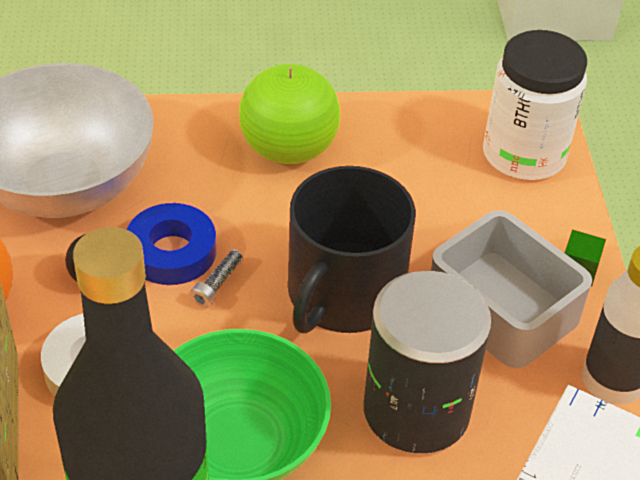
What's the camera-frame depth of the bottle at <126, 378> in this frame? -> 570 mm.
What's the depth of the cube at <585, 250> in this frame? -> 917 mm.
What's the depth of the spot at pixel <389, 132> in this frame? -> 1039 mm.
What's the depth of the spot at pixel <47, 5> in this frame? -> 2590 mm.
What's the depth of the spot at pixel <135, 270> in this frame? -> 528 mm.
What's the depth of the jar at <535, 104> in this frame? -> 939 mm.
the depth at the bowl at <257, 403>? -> 839 mm.
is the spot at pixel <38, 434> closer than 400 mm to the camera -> No.
